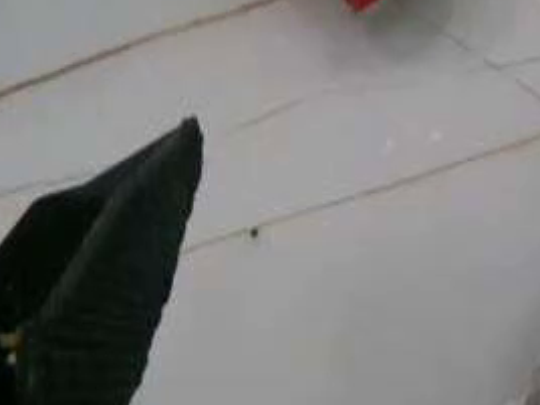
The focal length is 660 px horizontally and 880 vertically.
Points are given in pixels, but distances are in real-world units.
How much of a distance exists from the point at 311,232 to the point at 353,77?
5.3cm

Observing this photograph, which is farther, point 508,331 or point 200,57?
point 200,57

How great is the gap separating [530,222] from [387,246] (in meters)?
0.041

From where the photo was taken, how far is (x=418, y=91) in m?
0.211

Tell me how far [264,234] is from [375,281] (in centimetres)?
3.7

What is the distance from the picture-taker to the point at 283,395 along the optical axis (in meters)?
0.166

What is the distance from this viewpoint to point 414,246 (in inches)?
7.03

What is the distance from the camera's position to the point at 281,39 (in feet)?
0.809

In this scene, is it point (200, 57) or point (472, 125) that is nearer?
point (472, 125)

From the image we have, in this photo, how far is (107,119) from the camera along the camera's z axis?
246 mm

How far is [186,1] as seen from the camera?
27.6cm

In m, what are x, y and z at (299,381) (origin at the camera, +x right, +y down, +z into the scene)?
(0.008, 0.033, 0.167)

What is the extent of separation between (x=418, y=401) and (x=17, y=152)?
161 mm

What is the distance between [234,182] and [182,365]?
0.050 metres

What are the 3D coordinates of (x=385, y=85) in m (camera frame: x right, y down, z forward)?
(0.040, -0.030, 0.217)

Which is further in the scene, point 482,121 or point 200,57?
point 200,57

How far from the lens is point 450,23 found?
226 millimetres

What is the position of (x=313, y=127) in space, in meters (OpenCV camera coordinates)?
(0.015, -0.019, 0.215)

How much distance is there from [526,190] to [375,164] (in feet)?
0.154

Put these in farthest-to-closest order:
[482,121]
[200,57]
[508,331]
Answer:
[200,57] → [482,121] → [508,331]

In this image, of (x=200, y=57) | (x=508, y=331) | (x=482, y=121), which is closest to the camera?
(x=508, y=331)

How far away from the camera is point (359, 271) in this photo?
0.589ft

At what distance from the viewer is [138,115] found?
243mm
